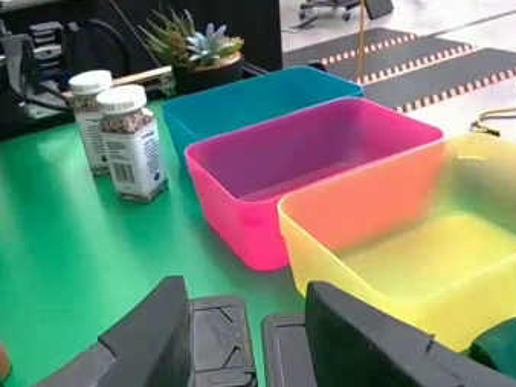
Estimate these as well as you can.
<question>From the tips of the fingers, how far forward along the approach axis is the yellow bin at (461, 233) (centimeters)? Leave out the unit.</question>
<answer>25.8</answer>
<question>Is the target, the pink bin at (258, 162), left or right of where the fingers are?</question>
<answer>right</answer>
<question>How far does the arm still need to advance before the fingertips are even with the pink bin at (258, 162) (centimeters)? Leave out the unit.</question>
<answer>36.2</answer>
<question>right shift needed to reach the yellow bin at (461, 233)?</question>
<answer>Yes.</answer>
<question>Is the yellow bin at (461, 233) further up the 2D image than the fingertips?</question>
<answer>Yes.</answer>
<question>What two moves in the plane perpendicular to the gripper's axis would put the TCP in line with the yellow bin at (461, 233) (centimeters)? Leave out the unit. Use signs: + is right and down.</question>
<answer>[19.0, 9.2]</answer>
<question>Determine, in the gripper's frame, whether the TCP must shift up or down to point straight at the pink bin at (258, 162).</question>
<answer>down</answer>
